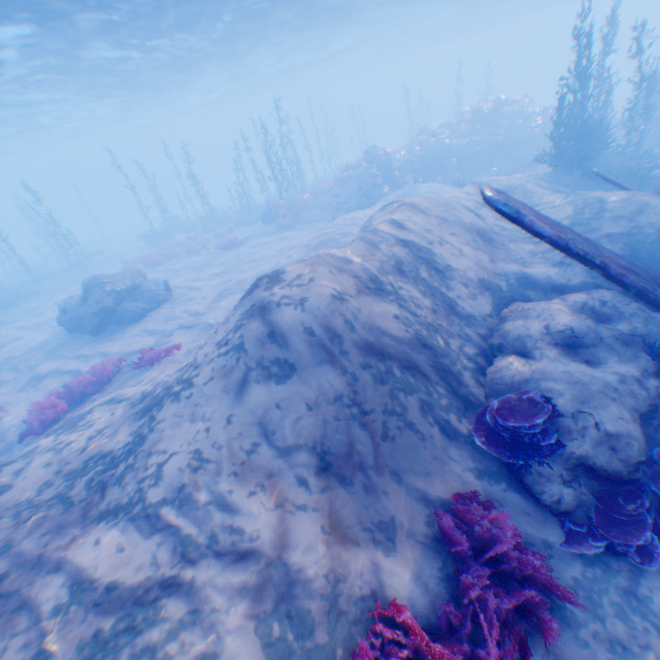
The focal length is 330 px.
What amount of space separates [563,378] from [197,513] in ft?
19.9

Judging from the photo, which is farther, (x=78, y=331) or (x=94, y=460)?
(x=78, y=331)

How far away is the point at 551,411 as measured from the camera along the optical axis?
207 inches

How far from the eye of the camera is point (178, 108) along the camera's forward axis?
45531 millimetres

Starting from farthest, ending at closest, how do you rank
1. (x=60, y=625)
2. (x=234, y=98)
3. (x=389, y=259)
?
(x=234, y=98) → (x=389, y=259) → (x=60, y=625)

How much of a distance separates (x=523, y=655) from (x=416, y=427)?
2.68 metres

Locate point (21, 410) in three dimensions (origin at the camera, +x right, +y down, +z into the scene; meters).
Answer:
(-10.43, 2.73, 11.14)

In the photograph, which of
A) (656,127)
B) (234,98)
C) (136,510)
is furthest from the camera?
(234,98)

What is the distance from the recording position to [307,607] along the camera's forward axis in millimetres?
3641

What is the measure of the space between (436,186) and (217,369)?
60.9 ft

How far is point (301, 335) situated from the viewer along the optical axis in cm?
545

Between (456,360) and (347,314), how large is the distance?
2441 millimetres

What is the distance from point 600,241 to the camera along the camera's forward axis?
8.39m

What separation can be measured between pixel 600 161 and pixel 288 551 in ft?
63.6

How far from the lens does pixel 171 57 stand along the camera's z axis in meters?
24.6

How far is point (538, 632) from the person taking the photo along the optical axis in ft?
12.5

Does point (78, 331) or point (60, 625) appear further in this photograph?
point (78, 331)

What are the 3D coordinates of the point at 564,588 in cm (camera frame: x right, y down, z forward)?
(268, 295, 377)

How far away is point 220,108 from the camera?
55750 millimetres

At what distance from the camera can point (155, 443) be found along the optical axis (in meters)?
5.11

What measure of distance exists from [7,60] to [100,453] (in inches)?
981

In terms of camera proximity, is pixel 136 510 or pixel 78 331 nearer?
pixel 136 510

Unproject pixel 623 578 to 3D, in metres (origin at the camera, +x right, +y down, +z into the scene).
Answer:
(3.88, 3.28, 4.36)
